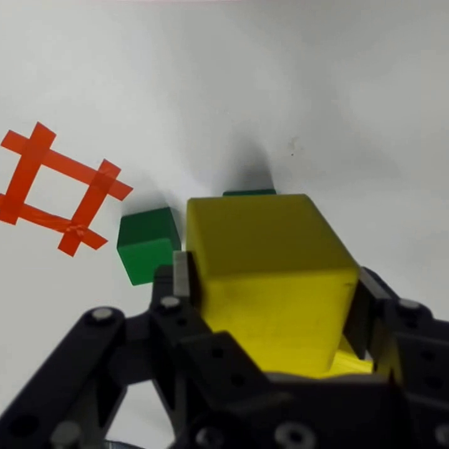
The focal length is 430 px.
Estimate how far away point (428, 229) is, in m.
0.43
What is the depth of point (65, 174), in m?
0.39
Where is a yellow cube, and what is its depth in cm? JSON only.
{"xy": [272, 240], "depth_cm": 15.2}
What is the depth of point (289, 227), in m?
0.16
